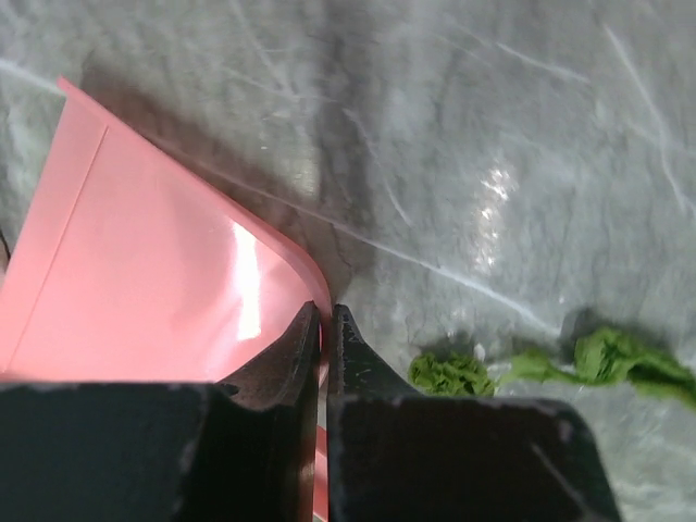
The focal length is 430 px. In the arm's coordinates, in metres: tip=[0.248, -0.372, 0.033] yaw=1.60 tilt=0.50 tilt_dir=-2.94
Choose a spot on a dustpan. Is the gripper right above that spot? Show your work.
Dustpan: pixel (144, 277)
Where the gripper would land: (337, 288)
Gap right in the picture ≈ -0.077 m
Gap up in the picture ≈ 0.003 m
Picture right, in the arm's axes = (cos(yaw), sin(yaw)) = (cos(1.60), sin(1.60)) = (-0.029, 1.000)
Picture up, in the arm's axes = (-sin(yaw), cos(yaw)) = (-1.000, -0.029)
Move = gap right * picture right + gap up * picture up = -0.077 * (-0.029, 1.000) + 0.003 * (-1.000, -0.029) = (-0.001, -0.077) m
Goal = tip + move = (0.248, -0.372) + (-0.001, -0.077) = (0.247, -0.449) m
Distance to move = sqrt((-0.001)^2 + (-0.077)^2) = 0.077 m
Lined up (within 0.02 m)? 0.077 >= 0.02, so no
